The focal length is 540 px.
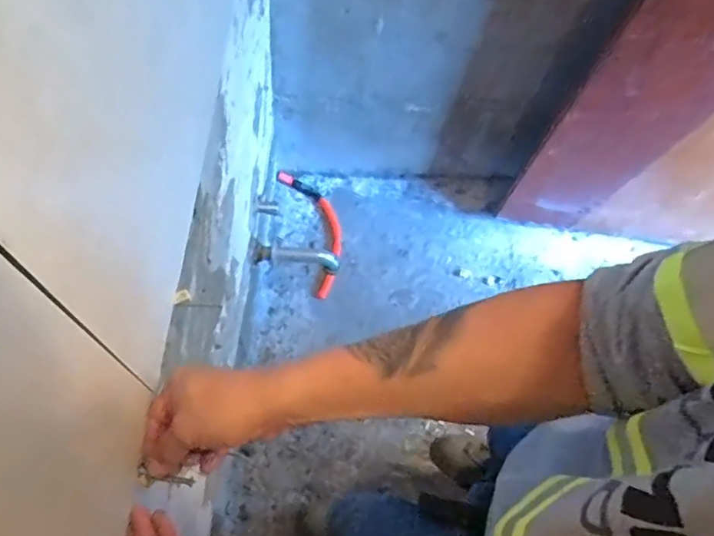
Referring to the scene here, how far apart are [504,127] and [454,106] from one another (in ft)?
0.507

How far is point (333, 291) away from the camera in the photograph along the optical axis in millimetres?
1518

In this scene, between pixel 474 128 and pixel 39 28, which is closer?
pixel 39 28

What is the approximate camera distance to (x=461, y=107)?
1.432 metres

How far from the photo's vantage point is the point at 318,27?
3.933 feet

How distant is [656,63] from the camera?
1.084 meters

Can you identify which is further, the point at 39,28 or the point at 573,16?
the point at 573,16

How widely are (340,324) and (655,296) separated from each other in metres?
1.250

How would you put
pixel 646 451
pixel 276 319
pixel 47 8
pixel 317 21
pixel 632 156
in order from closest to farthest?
pixel 646 451
pixel 47 8
pixel 317 21
pixel 632 156
pixel 276 319

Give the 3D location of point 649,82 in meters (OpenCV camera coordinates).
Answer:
(0.542, -0.343, 1.123)

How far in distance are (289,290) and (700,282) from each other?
4.131 ft

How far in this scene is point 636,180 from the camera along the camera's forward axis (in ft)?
4.602

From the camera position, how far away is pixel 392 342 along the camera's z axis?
1.256 feet

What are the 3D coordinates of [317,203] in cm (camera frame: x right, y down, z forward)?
(-12.3, -18.5, 160.3)

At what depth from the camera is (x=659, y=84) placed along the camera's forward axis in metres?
1.128

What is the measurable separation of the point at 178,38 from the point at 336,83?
566mm

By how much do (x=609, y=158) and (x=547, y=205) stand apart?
220mm

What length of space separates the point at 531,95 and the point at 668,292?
1.223 m

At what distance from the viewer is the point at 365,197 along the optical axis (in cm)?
161.5

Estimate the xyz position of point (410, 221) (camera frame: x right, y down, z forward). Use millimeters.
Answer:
(146, -129, 1617)

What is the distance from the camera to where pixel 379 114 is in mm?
1434

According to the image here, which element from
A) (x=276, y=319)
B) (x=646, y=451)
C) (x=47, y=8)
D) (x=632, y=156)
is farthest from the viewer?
(x=276, y=319)

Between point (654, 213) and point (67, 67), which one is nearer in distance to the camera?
point (67, 67)
